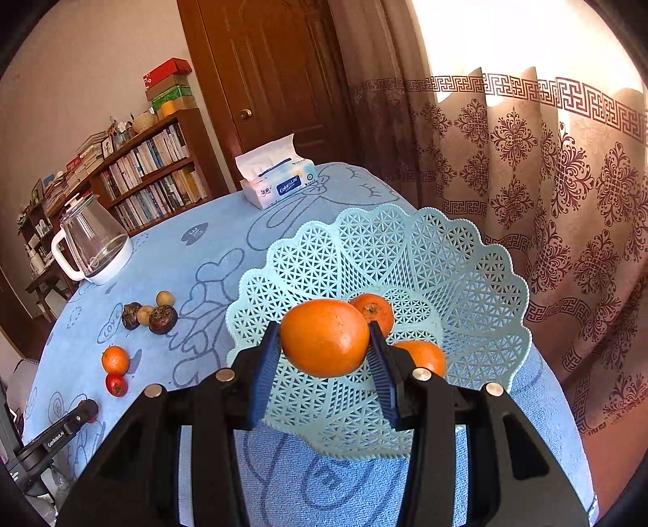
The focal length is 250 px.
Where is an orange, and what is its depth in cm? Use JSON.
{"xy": [322, 335], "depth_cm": 9.7}
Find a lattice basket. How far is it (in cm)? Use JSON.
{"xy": [453, 290], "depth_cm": 19.2}
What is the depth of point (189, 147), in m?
1.049
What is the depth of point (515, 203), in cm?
45.9
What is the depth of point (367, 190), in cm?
39.0
